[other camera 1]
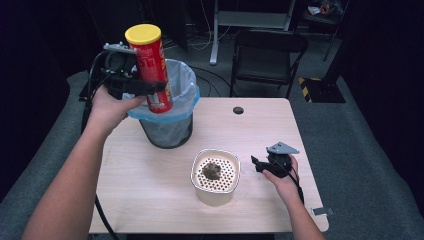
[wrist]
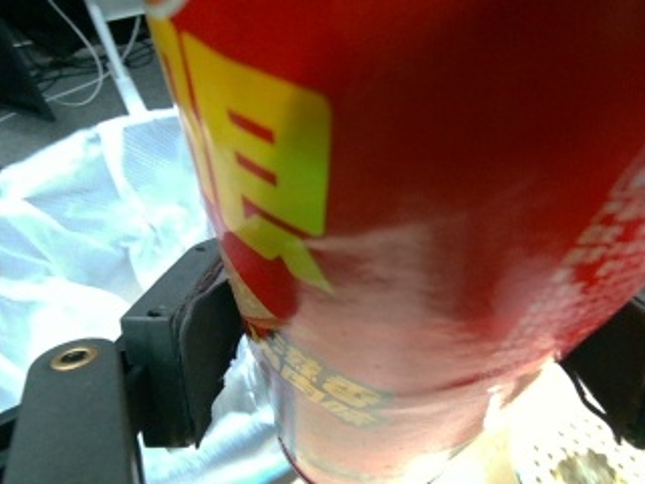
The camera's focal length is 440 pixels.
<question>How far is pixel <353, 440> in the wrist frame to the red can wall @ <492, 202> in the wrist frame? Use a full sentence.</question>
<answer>The segment joining pixel <353, 440> in the wrist frame and the red can wall @ <492, 202> in the wrist frame has a length of 2.4in.</answer>
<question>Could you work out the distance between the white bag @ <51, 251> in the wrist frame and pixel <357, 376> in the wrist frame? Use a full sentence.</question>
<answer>distance from the white bag @ <51, 251> in the wrist frame to pixel <357, 376> in the wrist frame is roughly 11.6in</answer>
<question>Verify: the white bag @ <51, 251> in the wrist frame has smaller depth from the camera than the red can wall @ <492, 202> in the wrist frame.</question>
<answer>no</answer>
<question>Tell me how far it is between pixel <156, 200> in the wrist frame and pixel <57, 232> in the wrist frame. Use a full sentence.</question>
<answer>In the real scene, pixel <156, 200> in the wrist frame and pixel <57, 232> in the wrist frame are separated by 2.6in, point to point.</answer>
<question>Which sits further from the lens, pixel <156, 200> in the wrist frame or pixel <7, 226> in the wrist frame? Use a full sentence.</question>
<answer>Of pixel <7, 226> in the wrist frame and pixel <156, 200> in the wrist frame, the one sitting further away is pixel <156, 200> in the wrist frame.</answer>
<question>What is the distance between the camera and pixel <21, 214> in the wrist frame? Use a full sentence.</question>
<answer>The depth of pixel <21, 214> in the wrist frame is 10.7in.</answer>
